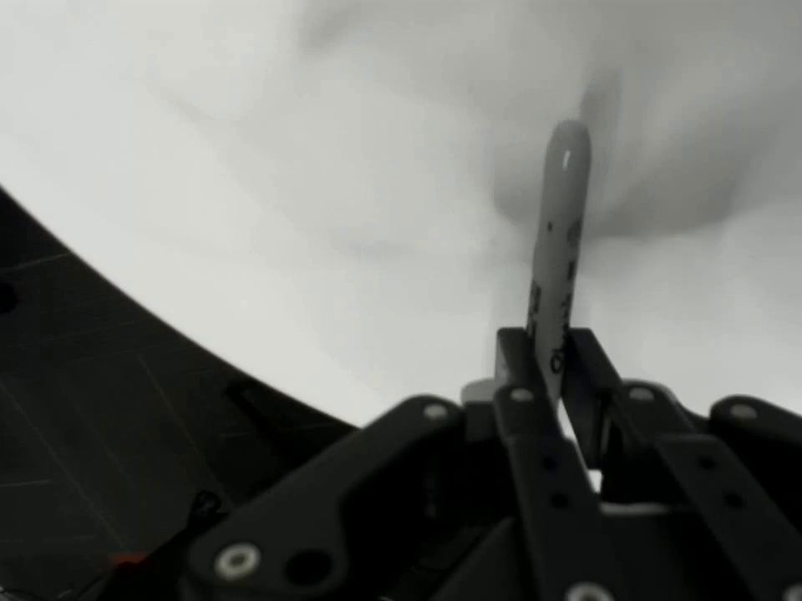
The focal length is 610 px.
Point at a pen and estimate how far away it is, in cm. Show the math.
Position in the image: (562, 233)
Edges: (533, 259), (576, 264)
Size in the image = √((576 − 533)² + (264 − 259)²) = 43 px
True size ≈ 1.1 cm
Distance from the camera = focal length × true size / size in the image = 610 × 1.1 / 43 = 15.6 cm
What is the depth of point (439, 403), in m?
0.122
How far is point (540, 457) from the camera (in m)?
0.099
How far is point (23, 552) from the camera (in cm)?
188.8
